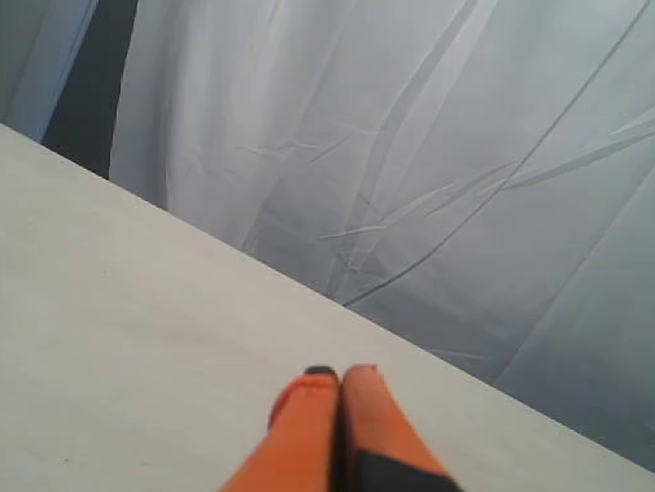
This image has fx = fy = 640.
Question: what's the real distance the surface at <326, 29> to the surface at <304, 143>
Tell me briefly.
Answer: Close to 14cm.

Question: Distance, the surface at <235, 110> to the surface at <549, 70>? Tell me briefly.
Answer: The distance is about 39cm.

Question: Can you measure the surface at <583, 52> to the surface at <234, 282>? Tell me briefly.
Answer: About 49cm, straight-line.

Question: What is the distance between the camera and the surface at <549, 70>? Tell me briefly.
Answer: Around 77cm.

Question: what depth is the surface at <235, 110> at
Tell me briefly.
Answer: Looks like 80cm.

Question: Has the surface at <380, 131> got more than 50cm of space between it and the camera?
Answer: yes

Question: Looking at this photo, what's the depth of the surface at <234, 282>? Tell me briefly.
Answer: I'd say 66cm.

